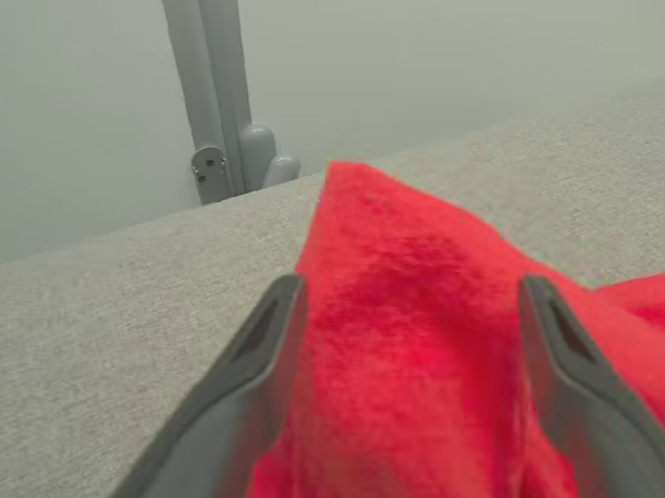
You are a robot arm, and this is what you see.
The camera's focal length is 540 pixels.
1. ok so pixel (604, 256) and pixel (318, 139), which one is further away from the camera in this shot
pixel (318, 139)
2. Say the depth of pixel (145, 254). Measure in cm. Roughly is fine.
approximately 30 cm
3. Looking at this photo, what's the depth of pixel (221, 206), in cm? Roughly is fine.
approximately 34 cm
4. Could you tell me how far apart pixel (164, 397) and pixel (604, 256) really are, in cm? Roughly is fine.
approximately 23 cm
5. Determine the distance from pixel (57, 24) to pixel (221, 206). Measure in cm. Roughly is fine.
approximately 27 cm
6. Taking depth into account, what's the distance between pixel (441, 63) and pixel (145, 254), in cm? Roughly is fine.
approximately 53 cm
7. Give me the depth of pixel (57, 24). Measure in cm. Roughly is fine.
approximately 48 cm
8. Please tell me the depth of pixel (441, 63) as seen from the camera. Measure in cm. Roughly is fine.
approximately 70 cm
